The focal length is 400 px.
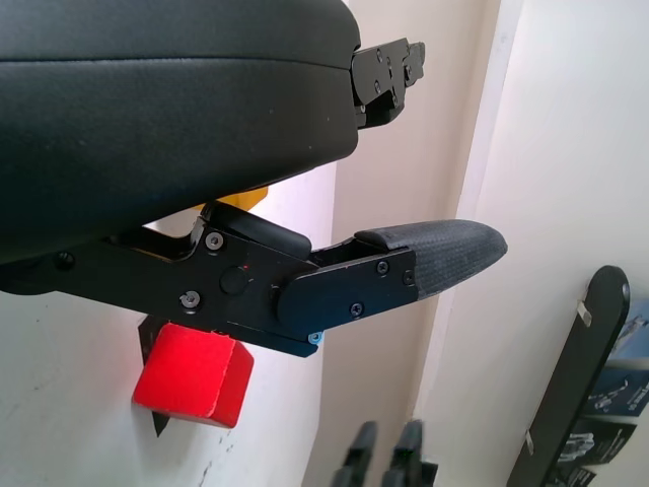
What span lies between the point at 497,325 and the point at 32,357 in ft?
3.648

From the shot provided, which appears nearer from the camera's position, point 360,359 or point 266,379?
point 266,379

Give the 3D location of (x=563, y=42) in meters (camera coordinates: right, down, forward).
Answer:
(0.473, -0.392, 0.778)

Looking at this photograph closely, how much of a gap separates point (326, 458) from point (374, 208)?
91.0cm

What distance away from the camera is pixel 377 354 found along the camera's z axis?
112.7cm

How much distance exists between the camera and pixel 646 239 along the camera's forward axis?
36.06 inches

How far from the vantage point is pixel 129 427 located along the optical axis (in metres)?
0.211

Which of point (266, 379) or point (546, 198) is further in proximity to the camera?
point (546, 198)

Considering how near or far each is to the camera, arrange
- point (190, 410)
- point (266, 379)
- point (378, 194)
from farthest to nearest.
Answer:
point (378, 194) → point (266, 379) → point (190, 410)

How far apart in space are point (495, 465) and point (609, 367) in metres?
0.546

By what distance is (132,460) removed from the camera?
8.53 inches

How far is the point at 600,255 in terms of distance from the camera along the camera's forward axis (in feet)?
3.113

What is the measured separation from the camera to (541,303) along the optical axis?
1.030 metres

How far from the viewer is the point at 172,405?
0.689 feet

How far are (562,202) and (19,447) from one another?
3.361 ft

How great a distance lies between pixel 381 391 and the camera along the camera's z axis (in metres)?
1.187

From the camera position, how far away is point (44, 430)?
0.156 m

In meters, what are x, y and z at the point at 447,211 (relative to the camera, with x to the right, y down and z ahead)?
(0.299, -0.070, 0.959)

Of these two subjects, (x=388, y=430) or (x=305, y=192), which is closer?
(x=305, y=192)

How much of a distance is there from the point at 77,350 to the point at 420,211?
88.7 centimetres

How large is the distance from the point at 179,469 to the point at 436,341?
796 mm

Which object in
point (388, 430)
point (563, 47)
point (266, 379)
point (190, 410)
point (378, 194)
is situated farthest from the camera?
point (388, 430)

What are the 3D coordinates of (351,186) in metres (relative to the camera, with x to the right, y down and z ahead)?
(0.068, -0.133, 0.980)
